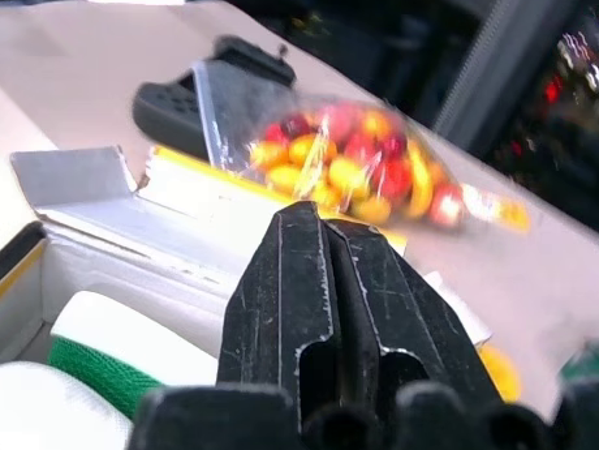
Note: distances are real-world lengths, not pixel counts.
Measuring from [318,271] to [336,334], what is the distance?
0.036ft

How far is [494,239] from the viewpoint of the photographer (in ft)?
1.584

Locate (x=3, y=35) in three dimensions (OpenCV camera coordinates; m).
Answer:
(-0.293, -0.187, 0.489)

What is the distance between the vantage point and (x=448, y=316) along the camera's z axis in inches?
2.75

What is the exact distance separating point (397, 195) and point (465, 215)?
11.8cm

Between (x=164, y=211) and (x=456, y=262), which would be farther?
(x=456, y=262)

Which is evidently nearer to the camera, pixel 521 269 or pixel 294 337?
pixel 294 337

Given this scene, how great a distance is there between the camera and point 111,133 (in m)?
0.419

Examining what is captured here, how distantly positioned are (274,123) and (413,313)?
381 millimetres

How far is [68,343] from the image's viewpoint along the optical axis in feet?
0.607

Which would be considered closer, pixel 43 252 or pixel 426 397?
pixel 426 397

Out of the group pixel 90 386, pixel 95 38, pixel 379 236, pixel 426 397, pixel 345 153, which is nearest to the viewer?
pixel 426 397

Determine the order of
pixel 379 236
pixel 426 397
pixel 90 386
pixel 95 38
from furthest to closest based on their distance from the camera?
pixel 95 38, pixel 90 386, pixel 379 236, pixel 426 397

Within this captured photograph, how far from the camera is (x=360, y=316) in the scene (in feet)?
0.223

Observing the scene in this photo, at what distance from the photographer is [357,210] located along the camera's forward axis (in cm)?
38.3

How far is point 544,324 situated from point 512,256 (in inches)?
3.27

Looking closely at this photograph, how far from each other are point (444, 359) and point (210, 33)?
2.603 feet

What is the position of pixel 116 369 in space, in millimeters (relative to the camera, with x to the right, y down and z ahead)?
(-65, 51, 182)

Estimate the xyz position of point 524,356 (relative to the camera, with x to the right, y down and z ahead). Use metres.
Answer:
(0.154, 0.090, 0.361)

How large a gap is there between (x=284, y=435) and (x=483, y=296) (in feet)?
1.256

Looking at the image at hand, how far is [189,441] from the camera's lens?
1.99 inches

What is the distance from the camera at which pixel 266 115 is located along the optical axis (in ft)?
1.464

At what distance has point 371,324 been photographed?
0.065 m
